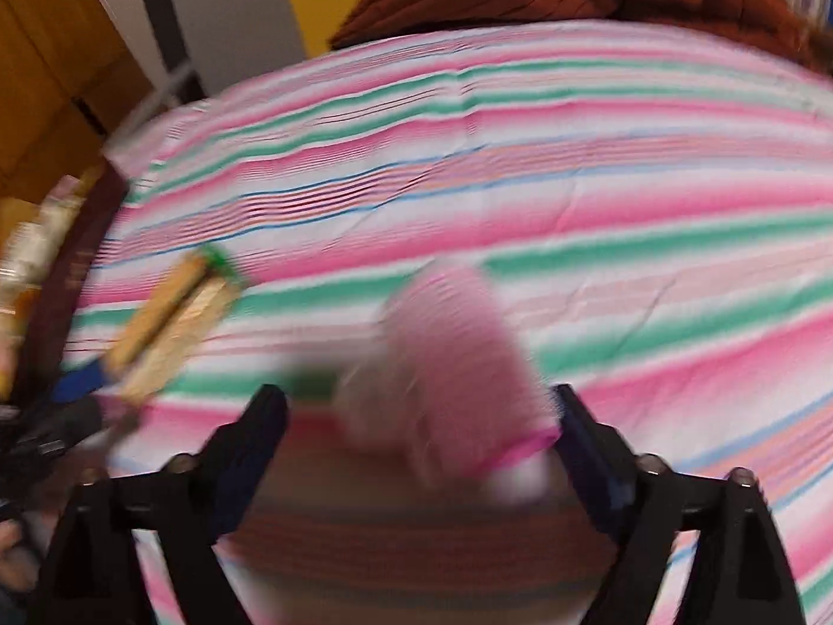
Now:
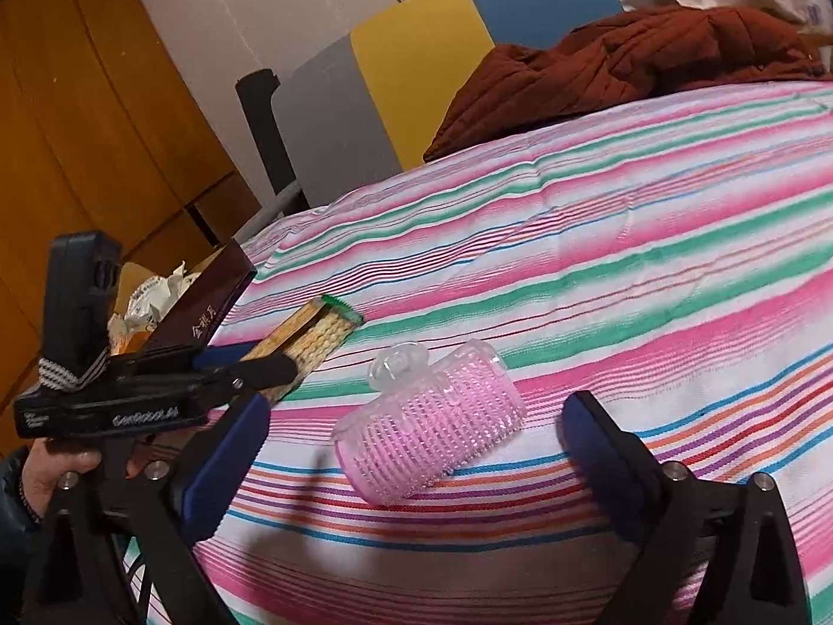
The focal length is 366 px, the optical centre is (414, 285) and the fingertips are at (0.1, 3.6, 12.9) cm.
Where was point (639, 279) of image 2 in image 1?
[582, 284]
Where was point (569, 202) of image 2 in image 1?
[501, 142]
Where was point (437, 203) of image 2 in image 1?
[336, 112]
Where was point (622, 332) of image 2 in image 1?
[553, 362]
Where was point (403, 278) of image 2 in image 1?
[289, 222]
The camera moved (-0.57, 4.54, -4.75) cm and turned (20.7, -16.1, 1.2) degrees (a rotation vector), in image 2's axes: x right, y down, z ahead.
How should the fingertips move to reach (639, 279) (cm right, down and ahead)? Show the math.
Match in image 1: (582, 284)
Lens distortion: large, but it has little effect on this depth
With the camera's turn undone = (582, 284) rotated by (-20.7, 16.1, -1.2) degrees = (752, 432)
Disparity in y = 432 - 279 = 153 px
Pixels from centre = 432 - 285 = 147 px
Depth = (focal length · move down - pixels from centre · move ahead) / disparity = (366 · 4.54 - 147 · (-4.75)) / 153 = (1661.64 - (-698.25)) / 153 = 2359.89 / 153 = 15.4 cm
Right of the camera ≈ 11.0 cm
Down from the camera ≈ -0.3 cm
From the fingertips = (right, down, depth) - fingertips = (11.0, -0.3, 15.4) - (0.1, 3.6, 12.9) = (10.9, -3.9, 2.5) cm
Would the fingertips close on that exact spot? no
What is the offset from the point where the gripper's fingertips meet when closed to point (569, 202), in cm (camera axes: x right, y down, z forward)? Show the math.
Match in image 1: (501, 142)
Lens distortion: small
With the camera's turn undone = (501, 142) rotated by (-20.7, 16.1, -1.2) degrees = (608, 271)
Disparity in y = 271 - 202 = 69 px
Pixels from centre = 271 - 285 = -14 px
Depth = (focal length · move down - pixels from centre · move ahead) / disparity = (366 · 4.54 - (-14) · (-4.75)) / 69 = (1661.64 - 66.5) / 69 = 1595.14 / 69 = 23.1 cm
Right of the camera ≈ 10.7 cm
Down from the camera ≈ -5.6 cm
From the fingertips = (right, down, depth) - fingertips = (10.7, -5.6, 23.1) - (0.1, 3.6, 12.9) = (10.6, -9.2, 10.2) cm
Would the fingertips close on that exact spot? no
